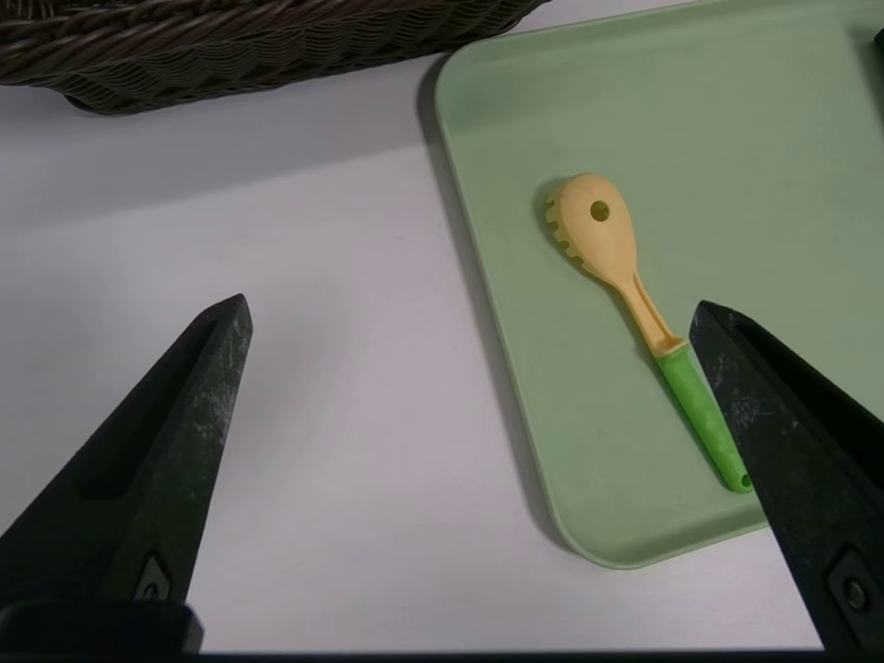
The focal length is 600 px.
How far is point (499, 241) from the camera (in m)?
0.30
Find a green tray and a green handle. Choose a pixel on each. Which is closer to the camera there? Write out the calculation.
Green tray: pixel (716, 102), depth ≈ 32.3 cm
Green handle: pixel (688, 388), depth ≈ 28.4 cm
Depths: 28.4 < 32.3
Answer: green handle
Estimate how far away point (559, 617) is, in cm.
27.1
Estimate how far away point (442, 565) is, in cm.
27.1
